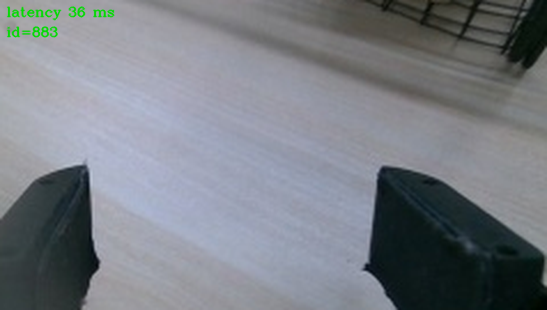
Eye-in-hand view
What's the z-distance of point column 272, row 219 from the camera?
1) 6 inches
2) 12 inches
1) 6 inches
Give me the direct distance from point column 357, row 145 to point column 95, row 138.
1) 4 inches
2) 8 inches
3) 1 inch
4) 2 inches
1) 4 inches
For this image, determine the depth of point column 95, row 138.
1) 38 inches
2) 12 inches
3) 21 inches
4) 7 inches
4) 7 inches
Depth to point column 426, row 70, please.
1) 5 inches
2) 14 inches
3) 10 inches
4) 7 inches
4) 7 inches
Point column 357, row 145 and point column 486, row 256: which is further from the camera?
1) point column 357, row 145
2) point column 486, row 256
1) point column 357, row 145
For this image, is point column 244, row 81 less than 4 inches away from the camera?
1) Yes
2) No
2) No
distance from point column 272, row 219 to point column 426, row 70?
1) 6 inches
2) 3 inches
2) 3 inches
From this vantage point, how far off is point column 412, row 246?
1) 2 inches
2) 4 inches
2) 4 inches
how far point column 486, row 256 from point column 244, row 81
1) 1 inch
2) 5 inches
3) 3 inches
2) 5 inches
